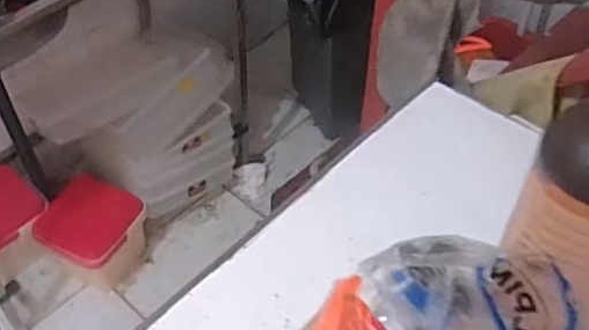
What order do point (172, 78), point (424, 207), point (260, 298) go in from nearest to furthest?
point (260, 298) → point (424, 207) → point (172, 78)

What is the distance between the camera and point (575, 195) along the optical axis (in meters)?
0.42

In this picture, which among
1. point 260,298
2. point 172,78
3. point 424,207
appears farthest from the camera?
point 172,78

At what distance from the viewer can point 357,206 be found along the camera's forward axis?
642 mm

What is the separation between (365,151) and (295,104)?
45.87 inches

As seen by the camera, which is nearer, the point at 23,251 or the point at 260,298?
the point at 260,298

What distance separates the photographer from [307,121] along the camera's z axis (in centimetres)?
186.9

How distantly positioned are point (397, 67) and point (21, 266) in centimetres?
103.2

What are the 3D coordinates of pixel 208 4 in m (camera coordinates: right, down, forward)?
(-0.227, -0.417, 1.673)

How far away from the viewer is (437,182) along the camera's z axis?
665 mm

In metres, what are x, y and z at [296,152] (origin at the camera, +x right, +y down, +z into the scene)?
(-0.001, -0.036, 1.840)

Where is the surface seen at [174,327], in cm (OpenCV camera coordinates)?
(-10.3, 13.8, 54.7)

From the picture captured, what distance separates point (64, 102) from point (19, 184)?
0.22 m

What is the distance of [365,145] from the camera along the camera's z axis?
0.69 metres

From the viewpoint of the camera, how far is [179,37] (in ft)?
5.49

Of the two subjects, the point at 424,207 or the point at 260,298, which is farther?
the point at 424,207

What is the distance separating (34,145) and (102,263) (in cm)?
31.8

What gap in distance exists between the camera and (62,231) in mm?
1394

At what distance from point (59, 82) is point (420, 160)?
41.74 inches

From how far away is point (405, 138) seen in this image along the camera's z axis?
693mm

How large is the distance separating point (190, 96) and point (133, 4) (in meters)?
0.31

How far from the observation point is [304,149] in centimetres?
185.7

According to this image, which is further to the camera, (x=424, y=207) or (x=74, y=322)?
(x=74, y=322)
